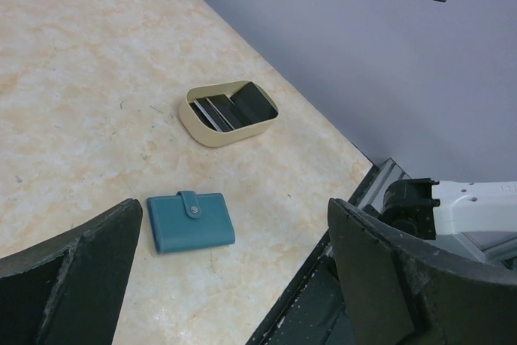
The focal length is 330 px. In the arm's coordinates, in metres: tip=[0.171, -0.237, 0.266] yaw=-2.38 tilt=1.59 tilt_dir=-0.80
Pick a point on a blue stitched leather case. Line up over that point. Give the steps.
Blue stitched leather case: at (191, 222)
Where the gripper would land: (125, 336)
Offset right in the picture ≈ 0.049 m
Offset up in the picture ≈ 0.133 m
Picture right, in the arm's axes = (cos(yaw), sin(yaw)) = (cos(-2.38), sin(-2.38)) = (-0.724, -0.690)
Picture up, in the arm's axes = (-sin(yaw), cos(yaw)) = (0.690, -0.724)
Move = offset right × picture right + offset up × picture up = 0.049 × (-0.724, -0.690) + 0.133 × (0.690, -0.724) = (0.056, -0.130) m
Target = tip + move = (0.171, -0.237) + (0.056, -0.130) = (0.227, -0.367) m
Length of the move = √(0.056² + (-0.130)²) = 0.142 m
Lined up before moving (within 0.02 m)? 0.142 ≥ 0.02, so no
